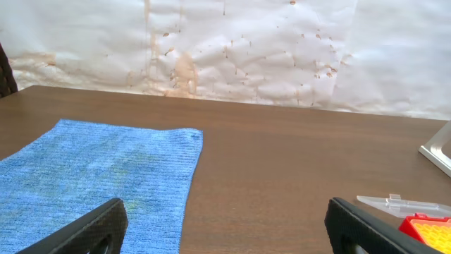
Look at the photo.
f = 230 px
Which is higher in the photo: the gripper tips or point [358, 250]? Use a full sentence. In the photo, the gripper tips appear higher than point [358, 250].
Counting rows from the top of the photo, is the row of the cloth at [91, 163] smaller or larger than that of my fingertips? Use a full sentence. The row number is smaller for the cloth at [91, 163].
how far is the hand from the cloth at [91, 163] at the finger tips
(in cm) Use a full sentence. The distance separating the cloth from the fingertips is 34.0 cm.
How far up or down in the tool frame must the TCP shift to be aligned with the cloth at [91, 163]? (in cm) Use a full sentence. In gripper coordinates, the vertical correction needed to align with the cloth at [91, 163] is 14.0 cm down.
